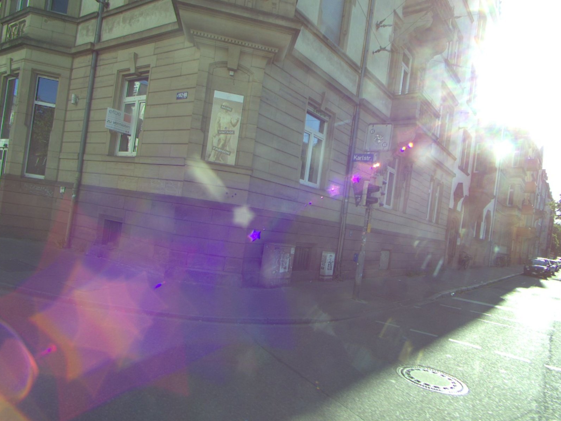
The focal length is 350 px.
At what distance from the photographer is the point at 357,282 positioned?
9640mm

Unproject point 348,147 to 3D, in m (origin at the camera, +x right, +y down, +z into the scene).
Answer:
(2.12, -1.87, 10.85)

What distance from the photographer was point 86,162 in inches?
382

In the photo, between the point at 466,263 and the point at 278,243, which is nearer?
the point at 278,243

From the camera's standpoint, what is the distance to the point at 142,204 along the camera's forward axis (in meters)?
8.16

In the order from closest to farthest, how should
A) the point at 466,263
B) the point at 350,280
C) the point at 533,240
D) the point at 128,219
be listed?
the point at 128,219 < the point at 350,280 < the point at 466,263 < the point at 533,240

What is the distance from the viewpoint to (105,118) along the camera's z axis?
9424 mm

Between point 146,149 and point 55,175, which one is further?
point 55,175

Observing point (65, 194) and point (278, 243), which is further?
point (65, 194)

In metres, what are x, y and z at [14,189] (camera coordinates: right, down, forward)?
(-7.57, -0.56, 9.96)

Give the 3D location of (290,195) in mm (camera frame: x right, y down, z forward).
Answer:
(255, -356, 8870)

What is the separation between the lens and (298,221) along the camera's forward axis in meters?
9.00

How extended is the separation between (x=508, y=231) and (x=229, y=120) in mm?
39564

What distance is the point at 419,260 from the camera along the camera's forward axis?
16.5 metres

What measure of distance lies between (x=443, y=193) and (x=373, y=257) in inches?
353

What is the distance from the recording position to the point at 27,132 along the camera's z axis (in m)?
10.2

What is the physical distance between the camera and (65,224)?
31.9 ft

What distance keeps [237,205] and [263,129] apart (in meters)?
1.82

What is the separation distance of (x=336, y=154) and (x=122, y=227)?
625cm

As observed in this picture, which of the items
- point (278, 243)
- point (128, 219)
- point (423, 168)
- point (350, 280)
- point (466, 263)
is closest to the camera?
point (278, 243)

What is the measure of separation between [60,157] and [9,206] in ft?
6.20

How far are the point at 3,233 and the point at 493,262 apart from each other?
35.2 meters

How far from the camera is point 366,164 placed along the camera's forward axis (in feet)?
37.8
